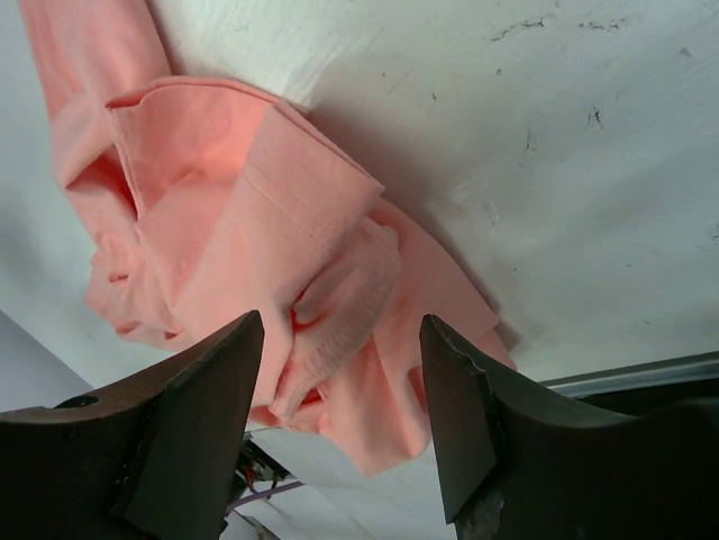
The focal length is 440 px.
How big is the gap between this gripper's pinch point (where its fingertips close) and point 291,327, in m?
0.023

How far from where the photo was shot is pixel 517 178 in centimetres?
16.3

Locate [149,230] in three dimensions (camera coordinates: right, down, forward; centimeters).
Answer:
(-10.5, -2.3, 22.0)

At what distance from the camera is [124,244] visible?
27.7 cm

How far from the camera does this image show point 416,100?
16.2cm

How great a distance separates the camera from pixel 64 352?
0.701 meters

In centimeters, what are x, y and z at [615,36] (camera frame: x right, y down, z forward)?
(7.2, -6.8, 12.2)

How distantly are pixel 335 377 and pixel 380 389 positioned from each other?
0.079ft

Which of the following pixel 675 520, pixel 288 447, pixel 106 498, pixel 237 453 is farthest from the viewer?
pixel 288 447

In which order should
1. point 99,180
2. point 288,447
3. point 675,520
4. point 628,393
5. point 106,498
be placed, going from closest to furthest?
1. point 675,520
2. point 106,498
3. point 628,393
4. point 99,180
5. point 288,447

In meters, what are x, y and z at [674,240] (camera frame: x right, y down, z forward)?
(0.108, -0.013, 0.150)

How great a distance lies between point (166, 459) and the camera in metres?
0.075

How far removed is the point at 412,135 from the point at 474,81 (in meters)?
0.032

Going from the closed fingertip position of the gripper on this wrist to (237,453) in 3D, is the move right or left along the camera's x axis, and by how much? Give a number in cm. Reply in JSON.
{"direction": "left", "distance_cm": 2.8}

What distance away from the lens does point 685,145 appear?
5.14 inches

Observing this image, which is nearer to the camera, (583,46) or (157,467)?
(157,467)

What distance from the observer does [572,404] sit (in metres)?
0.080

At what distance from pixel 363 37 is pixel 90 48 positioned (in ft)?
0.435

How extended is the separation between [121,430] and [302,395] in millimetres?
132

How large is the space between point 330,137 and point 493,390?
0.455 feet

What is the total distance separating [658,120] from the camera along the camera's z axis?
0.130 metres

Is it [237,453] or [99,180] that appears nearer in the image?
[237,453]

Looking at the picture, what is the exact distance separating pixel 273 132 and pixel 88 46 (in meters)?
0.114

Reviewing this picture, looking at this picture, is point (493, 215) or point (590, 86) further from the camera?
point (493, 215)

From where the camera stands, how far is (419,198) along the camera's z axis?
0.189 m

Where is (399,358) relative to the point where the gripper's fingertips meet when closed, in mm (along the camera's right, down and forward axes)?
(24, 20, 48)

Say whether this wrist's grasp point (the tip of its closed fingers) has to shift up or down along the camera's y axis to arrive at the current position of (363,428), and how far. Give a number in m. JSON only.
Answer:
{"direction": "down", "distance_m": 0.059}
